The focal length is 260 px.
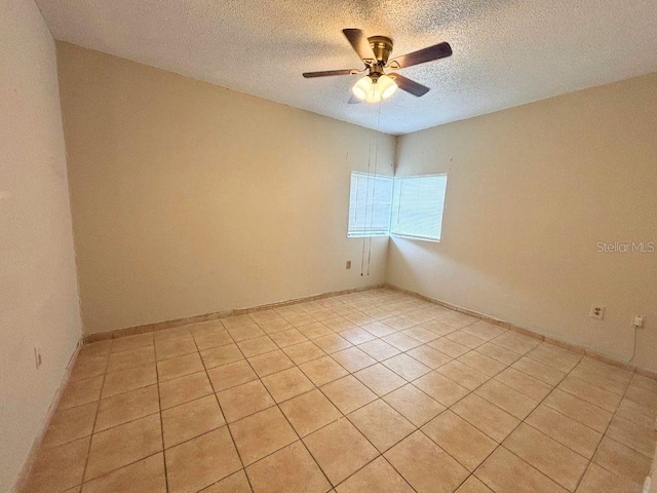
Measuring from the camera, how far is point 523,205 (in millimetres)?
2873

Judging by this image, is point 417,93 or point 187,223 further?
point 187,223

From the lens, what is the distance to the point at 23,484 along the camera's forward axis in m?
1.18

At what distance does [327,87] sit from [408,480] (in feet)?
9.95

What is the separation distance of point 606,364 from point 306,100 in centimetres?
393

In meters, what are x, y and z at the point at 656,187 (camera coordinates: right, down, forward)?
(2.64, -0.48, 2.11)

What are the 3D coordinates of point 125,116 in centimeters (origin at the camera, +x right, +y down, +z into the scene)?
(-177, -113, 229)

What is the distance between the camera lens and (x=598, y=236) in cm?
240

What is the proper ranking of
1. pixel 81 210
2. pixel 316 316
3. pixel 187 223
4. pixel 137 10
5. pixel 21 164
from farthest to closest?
pixel 316 316 → pixel 187 223 → pixel 81 210 → pixel 137 10 → pixel 21 164

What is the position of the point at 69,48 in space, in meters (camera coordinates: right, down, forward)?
(-2.02, -1.54, 2.04)

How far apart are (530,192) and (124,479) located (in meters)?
3.87

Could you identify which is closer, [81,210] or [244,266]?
[81,210]

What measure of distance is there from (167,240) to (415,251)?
3283 mm

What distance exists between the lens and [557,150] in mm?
2602

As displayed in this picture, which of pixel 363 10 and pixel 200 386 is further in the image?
pixel 200 386

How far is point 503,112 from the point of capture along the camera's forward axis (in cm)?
296

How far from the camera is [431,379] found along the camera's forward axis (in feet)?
6.81

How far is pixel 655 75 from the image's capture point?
2062 mm

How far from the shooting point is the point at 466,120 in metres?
3.31

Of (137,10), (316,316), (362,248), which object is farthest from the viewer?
(362,248)

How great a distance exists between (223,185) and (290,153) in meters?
0.91

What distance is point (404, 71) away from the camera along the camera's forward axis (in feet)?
7.41

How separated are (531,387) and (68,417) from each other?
3161 millimetres
